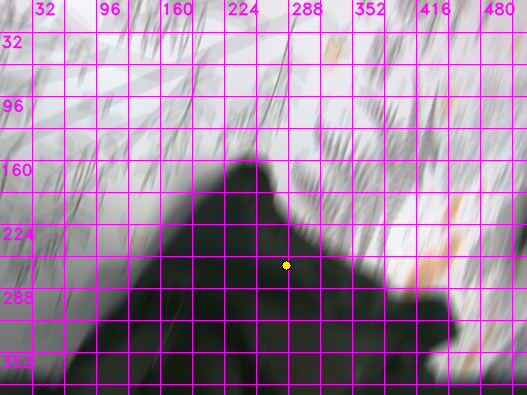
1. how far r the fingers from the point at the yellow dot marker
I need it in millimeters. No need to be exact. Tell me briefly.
My estimate: 38mm.
